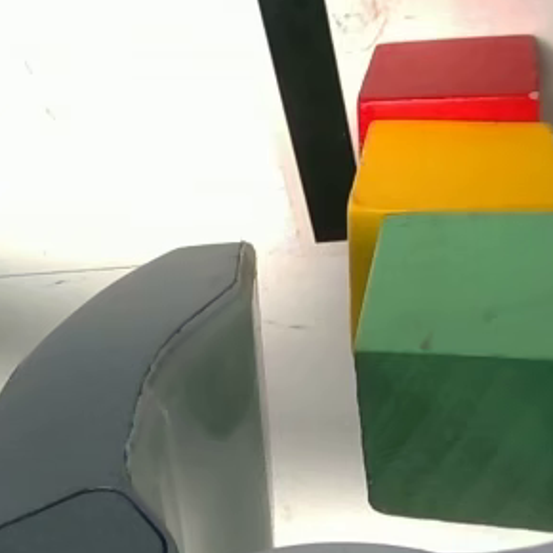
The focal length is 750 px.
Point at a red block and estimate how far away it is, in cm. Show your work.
Position in the image: (447, 79)
Edges: (359, 98), (538, 70)
Span in the image = √((538 − 359)² + (98 − 70)²) = 181 px
Real span ≈ 4.1 cm
Depth = focal length × real span ÷ span in the image = 750 × 4.1 ÷ 181 = 17.0 cm
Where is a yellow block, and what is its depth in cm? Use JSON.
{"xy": [502, 166], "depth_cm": 14.9}
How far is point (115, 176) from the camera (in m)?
0.25
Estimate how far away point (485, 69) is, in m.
0.17
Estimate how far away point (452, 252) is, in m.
0.12
